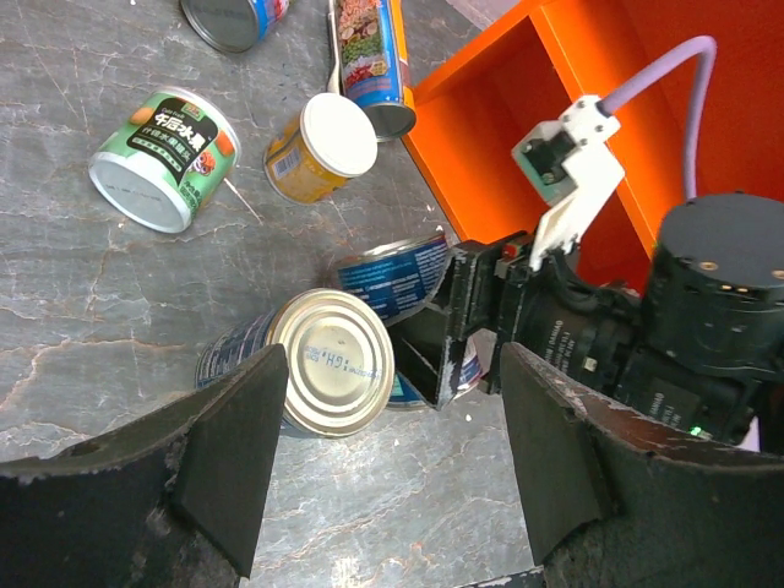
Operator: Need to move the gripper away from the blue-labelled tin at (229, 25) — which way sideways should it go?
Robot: right
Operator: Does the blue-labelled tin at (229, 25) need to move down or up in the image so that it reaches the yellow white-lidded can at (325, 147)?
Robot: down
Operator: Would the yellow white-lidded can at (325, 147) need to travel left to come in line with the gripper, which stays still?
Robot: no
